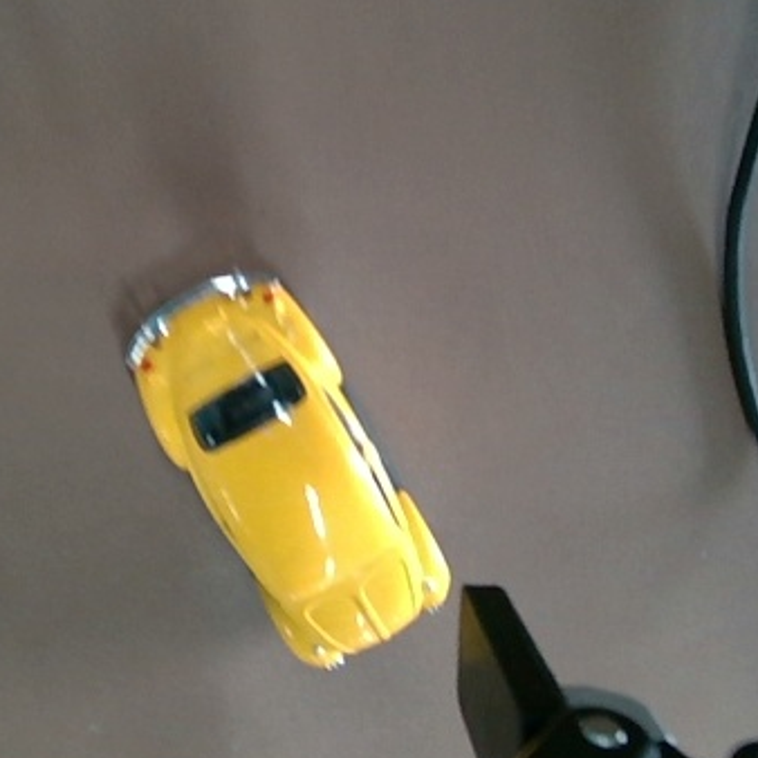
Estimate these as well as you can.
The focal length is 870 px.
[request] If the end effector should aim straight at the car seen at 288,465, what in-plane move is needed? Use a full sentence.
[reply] The planar move that aligns the end effector with the car seen at 288,465 is 15 millimetres right and 17 millimetres up.
